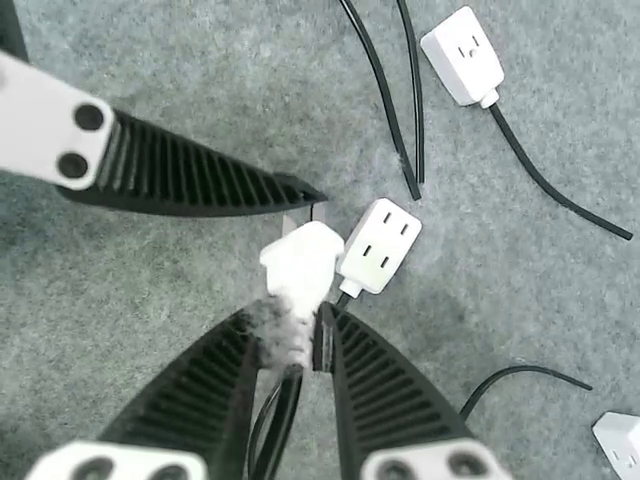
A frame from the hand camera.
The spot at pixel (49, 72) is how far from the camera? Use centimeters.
22.8 cm, roughly.
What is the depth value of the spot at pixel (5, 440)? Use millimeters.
Close to 221 mm.
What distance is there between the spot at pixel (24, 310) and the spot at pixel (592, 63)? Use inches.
Approximately 15.0 in.
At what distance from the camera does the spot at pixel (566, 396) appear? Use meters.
I'd estimate 0.303 m.
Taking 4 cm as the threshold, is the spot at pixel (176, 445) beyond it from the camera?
yes
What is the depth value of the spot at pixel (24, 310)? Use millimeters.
I'd estimate 224 mm.
